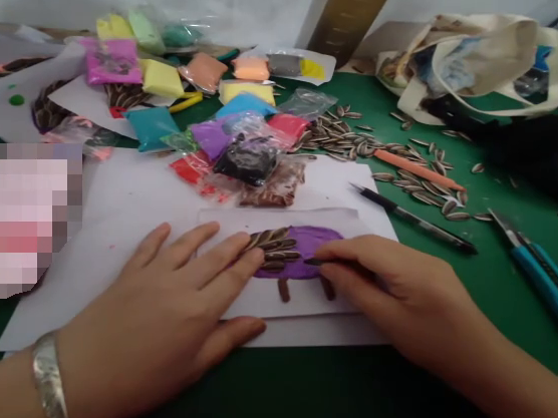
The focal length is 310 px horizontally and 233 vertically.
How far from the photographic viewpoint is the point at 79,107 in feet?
0.895

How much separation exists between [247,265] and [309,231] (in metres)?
0.074

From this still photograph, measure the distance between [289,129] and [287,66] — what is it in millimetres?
158

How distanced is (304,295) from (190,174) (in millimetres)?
166

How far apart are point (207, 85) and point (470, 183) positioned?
1.150 feet

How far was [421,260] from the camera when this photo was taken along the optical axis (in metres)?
0.221

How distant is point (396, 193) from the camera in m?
0.355

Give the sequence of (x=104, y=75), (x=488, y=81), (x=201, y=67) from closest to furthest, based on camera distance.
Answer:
(x=104, y=75) < (x=201, y=67) < (x=488, y=81)

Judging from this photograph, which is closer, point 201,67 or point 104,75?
point 104,75

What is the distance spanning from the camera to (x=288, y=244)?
0.284m

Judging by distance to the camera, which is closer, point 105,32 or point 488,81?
point 105,32

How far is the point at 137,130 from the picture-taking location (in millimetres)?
287

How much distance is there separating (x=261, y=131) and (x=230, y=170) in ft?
0.219

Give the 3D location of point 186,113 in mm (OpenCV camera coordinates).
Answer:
(-114, -153, 351)

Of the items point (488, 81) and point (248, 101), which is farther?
point (488, 81)

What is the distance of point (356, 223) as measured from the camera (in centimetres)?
31.5

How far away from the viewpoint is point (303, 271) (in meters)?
0.280

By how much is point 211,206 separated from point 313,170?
4.75 inches

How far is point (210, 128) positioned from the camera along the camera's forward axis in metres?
0.296

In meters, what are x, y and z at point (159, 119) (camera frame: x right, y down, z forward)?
(-0.126, -0.122, 0.299)

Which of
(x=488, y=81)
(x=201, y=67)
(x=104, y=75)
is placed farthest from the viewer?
(x=488, y=81)

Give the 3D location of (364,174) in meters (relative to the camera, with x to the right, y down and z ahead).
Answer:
(0.093, -0.051, 0.352)

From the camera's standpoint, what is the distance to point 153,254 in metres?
0.234
